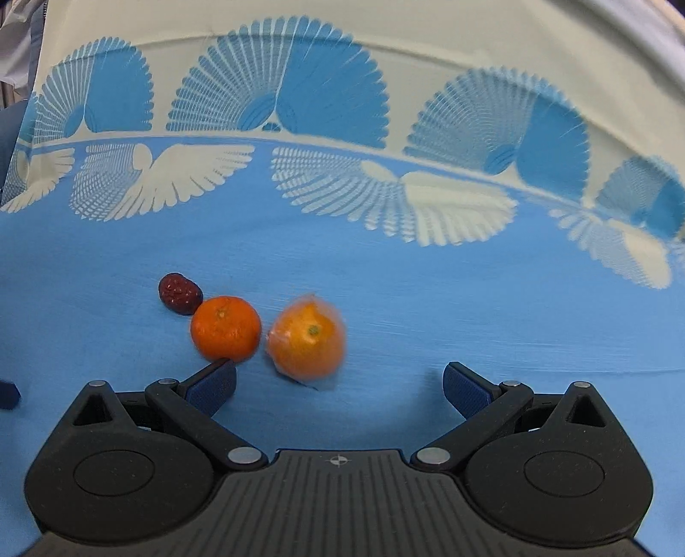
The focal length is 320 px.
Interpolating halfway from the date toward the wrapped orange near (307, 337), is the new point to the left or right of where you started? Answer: Right
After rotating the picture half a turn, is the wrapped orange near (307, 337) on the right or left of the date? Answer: Left
